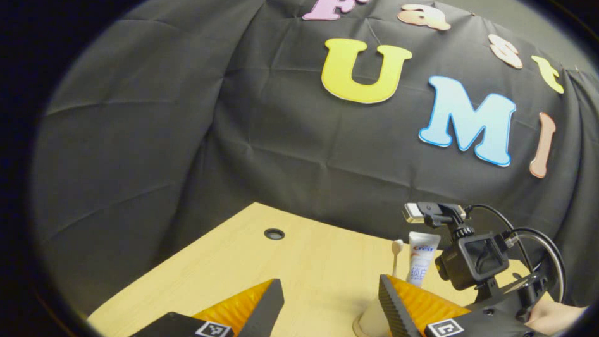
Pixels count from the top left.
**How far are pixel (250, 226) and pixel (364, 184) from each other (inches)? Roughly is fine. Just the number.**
18

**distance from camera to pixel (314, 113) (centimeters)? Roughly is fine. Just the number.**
80

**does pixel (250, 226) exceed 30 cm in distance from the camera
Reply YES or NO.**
YES

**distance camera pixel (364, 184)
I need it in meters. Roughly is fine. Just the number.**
0.75

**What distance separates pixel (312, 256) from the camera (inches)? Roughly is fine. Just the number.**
18

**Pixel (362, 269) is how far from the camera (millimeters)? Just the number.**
411

